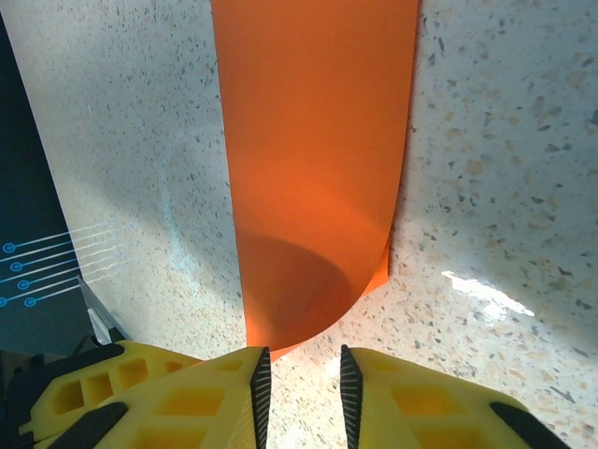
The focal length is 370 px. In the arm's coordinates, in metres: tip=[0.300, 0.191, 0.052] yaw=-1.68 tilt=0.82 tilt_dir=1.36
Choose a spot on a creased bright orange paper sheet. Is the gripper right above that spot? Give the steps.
Creased bright orange paper sheet: at (316, 70)
Where the gripper would land: (406, 294)
Gap right in the image ≈ -0.041 m
Gap up in the image ≈ 0.070 m
Image right, in the arm's axes = (cos(yaw), sin(yaw)) = (cos(-1.68), sin(-1.68)) = (-0.109, -0.994)
Image up, in the arm's axes = (-sin(yaw), cos(yaw)) = (0.994, -0.109)
Move = gap right × image right + gap up × image up = -0.041 × (-0.109, -0.994) + 0.070 × (0.994, -0.109) = (0.074, 0.033) m
New position = tip + move = (0.300, 0.191) + (0.074, 0.033) = (0.374, 0.224) m
Distance to move = √(0.074² + 0.033²) = 0.081 m
Lined up (within 0.02 m)? 0.081 ≥ 0.02, so no
